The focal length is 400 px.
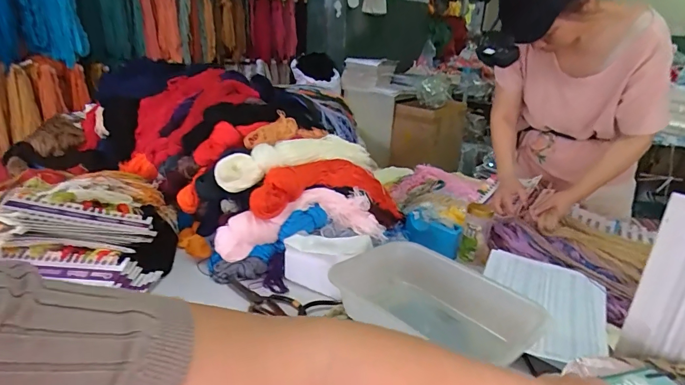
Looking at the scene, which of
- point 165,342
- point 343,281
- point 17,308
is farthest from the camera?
point 343,281

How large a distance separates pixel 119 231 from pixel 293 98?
0.823m

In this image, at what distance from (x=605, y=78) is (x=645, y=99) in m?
0.094

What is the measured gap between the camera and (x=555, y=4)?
2.539 ft

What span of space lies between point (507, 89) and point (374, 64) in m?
1.741

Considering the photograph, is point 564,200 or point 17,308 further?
point 564,200

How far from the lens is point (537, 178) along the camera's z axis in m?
1.101

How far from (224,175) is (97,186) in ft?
1.149

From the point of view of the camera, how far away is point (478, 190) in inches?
44.40

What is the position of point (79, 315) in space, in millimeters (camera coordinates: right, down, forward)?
(-124, 58, 189)

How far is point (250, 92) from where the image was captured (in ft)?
3.853

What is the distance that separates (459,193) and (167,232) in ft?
2.553

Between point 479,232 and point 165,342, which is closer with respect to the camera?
point 165,342

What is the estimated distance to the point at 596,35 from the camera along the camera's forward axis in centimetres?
89.5

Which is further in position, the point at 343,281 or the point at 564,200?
the point at 564,200

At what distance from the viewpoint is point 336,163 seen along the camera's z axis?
91.4 cm

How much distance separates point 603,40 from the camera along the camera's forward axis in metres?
0.898

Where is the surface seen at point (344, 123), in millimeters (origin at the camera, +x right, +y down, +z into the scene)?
(7, -260, 1514)

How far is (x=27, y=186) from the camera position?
961 millimetres

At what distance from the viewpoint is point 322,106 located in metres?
1.512

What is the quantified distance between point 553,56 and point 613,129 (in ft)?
0.757

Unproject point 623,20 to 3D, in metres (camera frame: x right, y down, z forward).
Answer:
(0.604, -0.371, 0.860)

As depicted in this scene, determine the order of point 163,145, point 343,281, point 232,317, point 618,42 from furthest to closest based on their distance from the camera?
point 163,145
point 618,42
point 343,281
point 232,317
